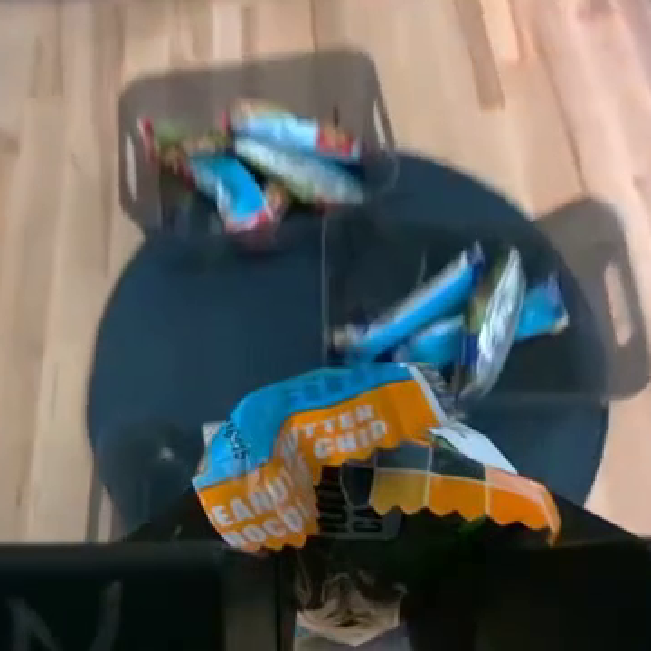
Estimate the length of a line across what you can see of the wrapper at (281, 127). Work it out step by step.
True span ≈ 10.6 cm
Edge pixels: (229, 113), (360, 150)
Span in the image = √((360 - 229)² + (150 - 113)²) = 136 px
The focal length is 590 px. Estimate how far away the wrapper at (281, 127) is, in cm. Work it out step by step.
Distance from the camera = focal length · true span / span in the image = 590 · 10.6 / 136 = 46.0 cm
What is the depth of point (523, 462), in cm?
40.5
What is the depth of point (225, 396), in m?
0.430
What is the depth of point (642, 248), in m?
0.465
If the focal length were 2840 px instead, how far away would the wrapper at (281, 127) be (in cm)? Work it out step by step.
Distance from the camera = focal length · true span / span in the image = 2840 · 10.6 / 136 = 221.4 cm
